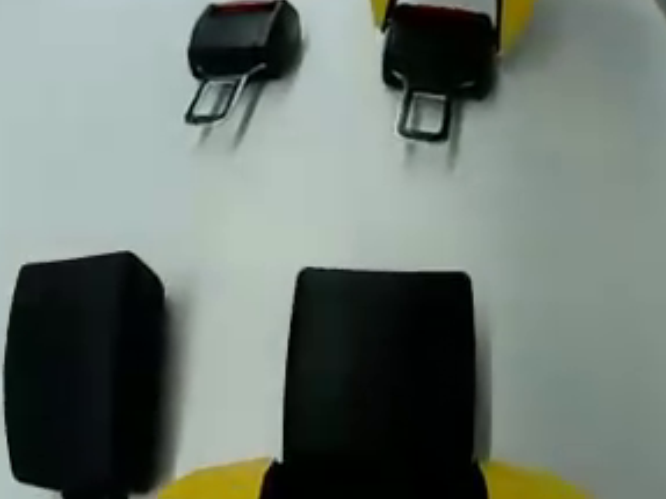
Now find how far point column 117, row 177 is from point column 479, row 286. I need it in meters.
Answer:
About 0.164 m.
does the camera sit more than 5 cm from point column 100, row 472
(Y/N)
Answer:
Y.
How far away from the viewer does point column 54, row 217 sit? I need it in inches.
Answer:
About 8.0 in.
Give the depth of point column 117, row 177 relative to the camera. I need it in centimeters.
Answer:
About 21.0 cm.
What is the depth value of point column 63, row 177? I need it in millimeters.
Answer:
About 215 mm.
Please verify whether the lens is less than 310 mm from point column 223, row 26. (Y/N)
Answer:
Y.
